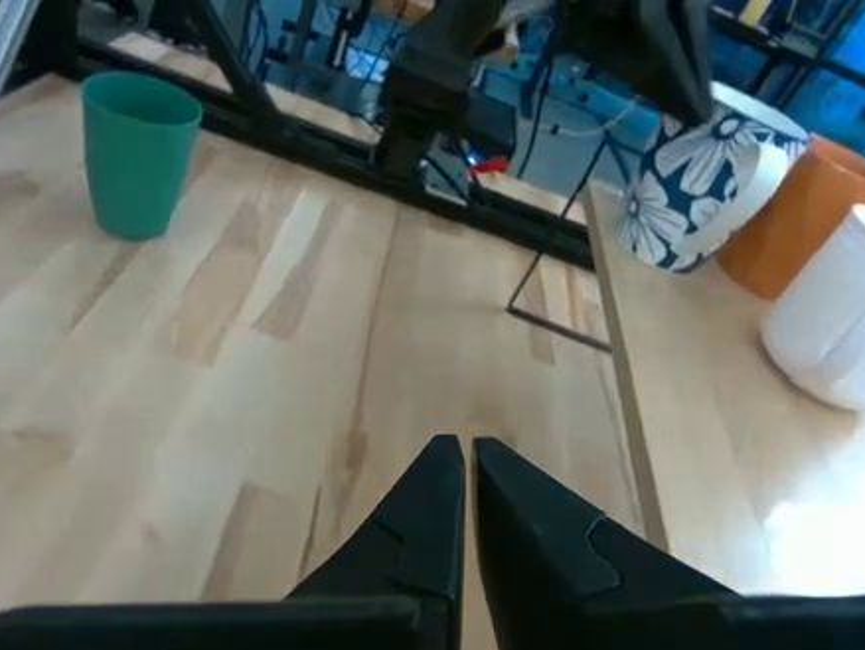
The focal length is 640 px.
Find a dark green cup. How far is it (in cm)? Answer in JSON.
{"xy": [131, 184], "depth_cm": 45.0}
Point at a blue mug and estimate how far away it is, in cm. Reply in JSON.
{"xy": [706, 174], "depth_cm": 37.6}
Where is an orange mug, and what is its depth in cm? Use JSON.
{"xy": [838, 180], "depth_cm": 39.5}
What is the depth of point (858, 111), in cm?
414.3
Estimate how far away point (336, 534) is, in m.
0.360
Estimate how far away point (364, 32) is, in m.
1.615
